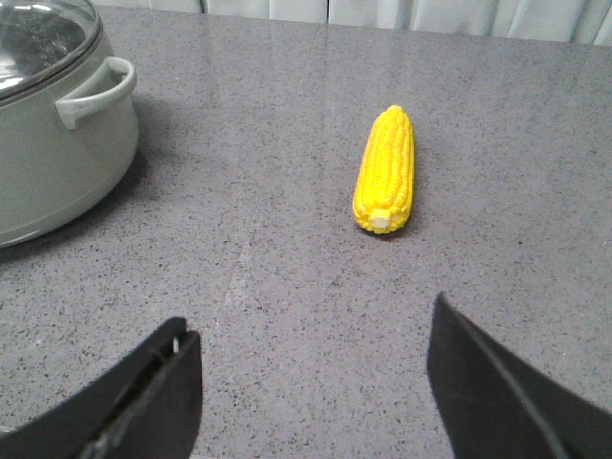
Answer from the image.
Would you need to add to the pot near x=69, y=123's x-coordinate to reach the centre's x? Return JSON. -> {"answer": "yes"}
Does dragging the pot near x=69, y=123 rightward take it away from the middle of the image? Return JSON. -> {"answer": "no"}
